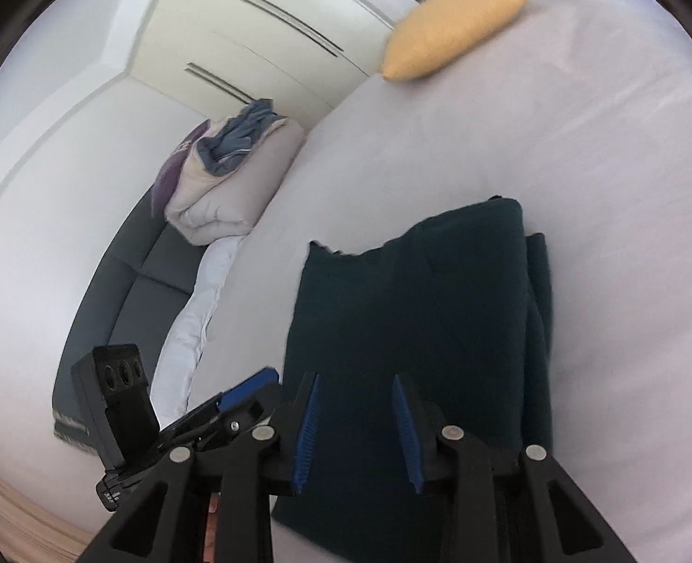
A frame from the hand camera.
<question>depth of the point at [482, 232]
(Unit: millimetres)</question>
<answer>Around 168mm.</answer>
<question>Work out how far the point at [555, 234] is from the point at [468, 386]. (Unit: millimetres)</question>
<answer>Close to 123mm.</answer>
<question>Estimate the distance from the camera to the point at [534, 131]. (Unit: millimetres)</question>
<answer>The camera is 215mm from the point at [534, 131].</answer>
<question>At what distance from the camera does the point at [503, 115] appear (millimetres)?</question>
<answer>It's about 262mm away.</answer>
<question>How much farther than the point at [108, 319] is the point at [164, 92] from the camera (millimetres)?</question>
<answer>It's 851mm farther away.</answer>
